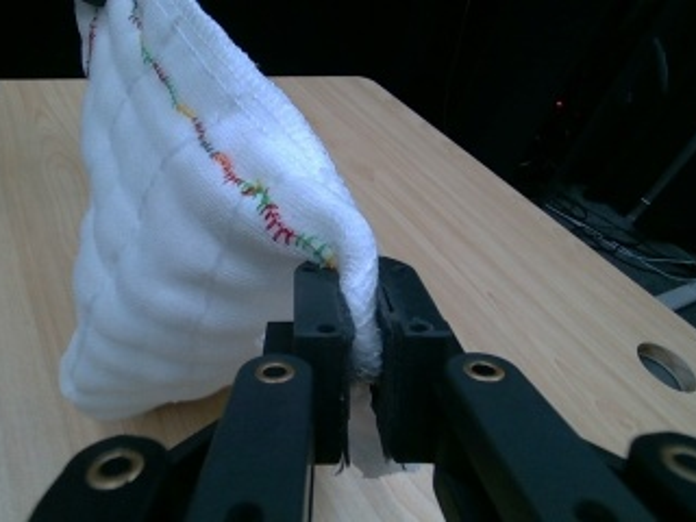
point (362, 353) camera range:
89 millimeters
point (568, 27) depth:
1380 millimeters
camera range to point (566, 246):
521 millimeters
